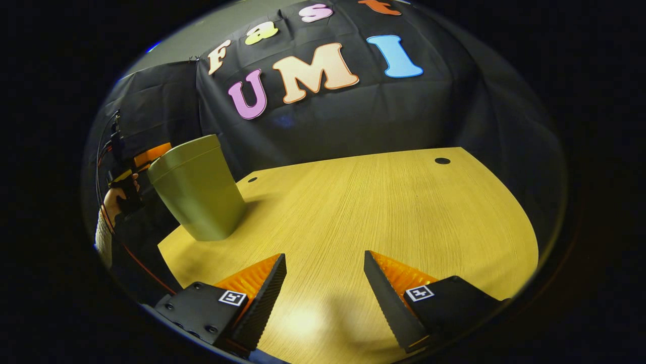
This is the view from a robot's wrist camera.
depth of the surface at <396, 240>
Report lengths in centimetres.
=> 25 centimetres.
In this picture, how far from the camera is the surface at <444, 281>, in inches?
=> 3 inches.
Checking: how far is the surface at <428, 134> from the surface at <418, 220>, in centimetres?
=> 50 centimetres.
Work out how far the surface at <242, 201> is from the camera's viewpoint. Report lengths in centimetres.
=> 49 centimetres.
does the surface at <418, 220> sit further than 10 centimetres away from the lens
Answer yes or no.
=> Yes.
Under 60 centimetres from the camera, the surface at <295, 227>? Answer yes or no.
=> Yes.
